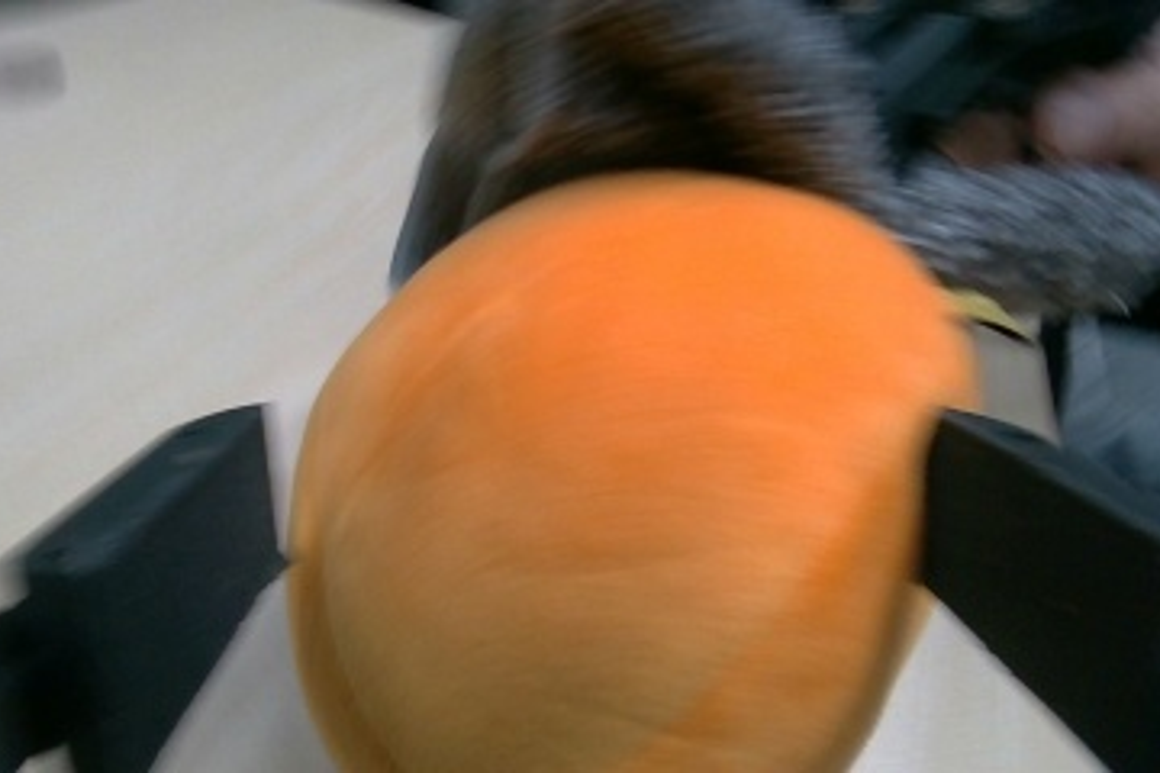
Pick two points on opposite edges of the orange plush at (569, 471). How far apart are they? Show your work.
Physical span: about 7.9 cm
Edge pixels: (301, 471), (923, 471)
Span in the image = 923 - 301 = 622 px
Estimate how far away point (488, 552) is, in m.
0.075
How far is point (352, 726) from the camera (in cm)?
8.6
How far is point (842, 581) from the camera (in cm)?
7.7
